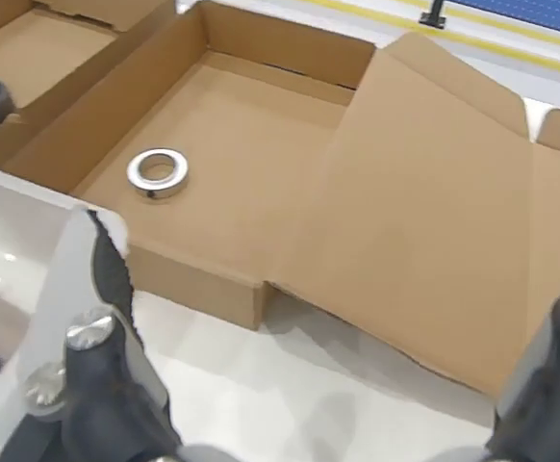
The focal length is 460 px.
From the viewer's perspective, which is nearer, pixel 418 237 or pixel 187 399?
pixel 187 399

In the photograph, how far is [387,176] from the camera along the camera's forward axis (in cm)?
37.6

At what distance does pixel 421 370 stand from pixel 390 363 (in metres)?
0.024

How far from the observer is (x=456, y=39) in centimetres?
213.2

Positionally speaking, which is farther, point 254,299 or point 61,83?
point 61,83

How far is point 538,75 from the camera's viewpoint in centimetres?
198.5

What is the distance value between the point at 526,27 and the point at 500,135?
216.3 centimetres

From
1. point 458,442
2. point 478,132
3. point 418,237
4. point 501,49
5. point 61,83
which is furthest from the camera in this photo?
point 501,49

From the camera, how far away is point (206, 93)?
1.672 feet

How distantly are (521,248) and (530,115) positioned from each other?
0.683ft

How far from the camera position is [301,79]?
1.748 feet

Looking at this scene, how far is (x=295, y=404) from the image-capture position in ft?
1.058

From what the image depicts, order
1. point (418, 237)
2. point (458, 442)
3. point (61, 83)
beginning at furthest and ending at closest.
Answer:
point (61, 83)
point (418, 237)
point (458, 442)

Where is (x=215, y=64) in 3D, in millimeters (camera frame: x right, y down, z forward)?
(-76, -196, 541)

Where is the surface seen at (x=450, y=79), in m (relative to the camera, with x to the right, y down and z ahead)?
(0.189, -0.167, 0.477)

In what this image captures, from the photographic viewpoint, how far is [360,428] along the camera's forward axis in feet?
1.026

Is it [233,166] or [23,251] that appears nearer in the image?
[23,251]

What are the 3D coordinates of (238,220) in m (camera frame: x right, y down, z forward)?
(-0.034, -0.009, 0.410)

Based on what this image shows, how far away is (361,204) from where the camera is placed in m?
0.353

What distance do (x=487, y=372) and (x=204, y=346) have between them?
20.0cm

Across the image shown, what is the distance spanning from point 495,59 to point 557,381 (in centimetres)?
237.6

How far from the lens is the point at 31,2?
23.50 inches

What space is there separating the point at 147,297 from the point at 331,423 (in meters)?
0.163
